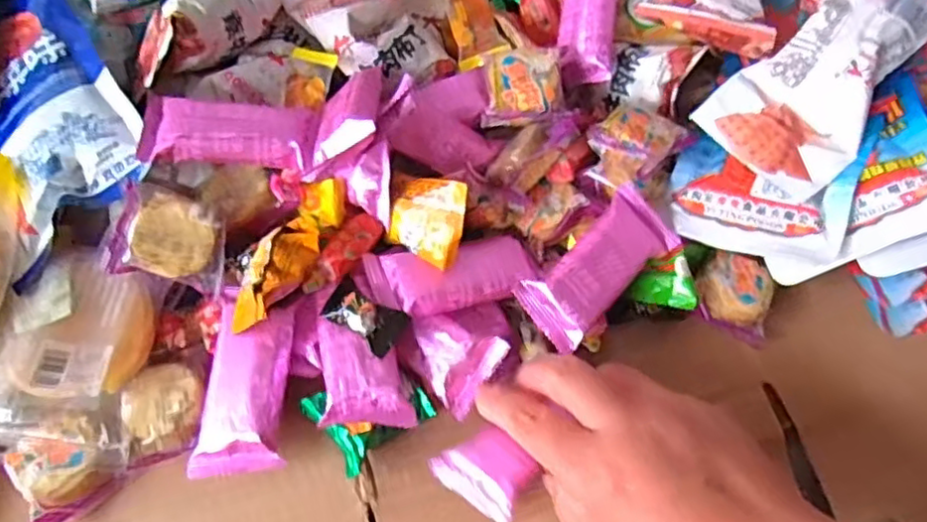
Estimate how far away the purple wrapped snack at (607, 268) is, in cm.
35.2
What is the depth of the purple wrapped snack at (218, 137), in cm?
34.4
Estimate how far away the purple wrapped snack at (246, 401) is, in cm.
32.6
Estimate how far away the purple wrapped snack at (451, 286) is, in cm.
34.6
